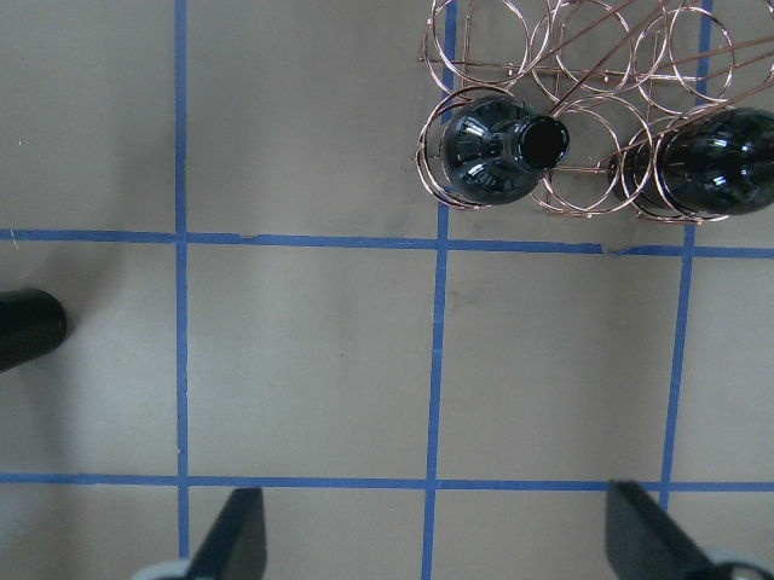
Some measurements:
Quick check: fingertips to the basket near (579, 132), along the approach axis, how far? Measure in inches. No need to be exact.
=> ~15 in
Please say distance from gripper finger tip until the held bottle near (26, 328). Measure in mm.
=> ~447 mm
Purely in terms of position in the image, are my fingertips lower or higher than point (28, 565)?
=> higher
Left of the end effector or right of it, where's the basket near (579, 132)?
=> right
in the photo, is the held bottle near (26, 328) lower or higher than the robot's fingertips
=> higher
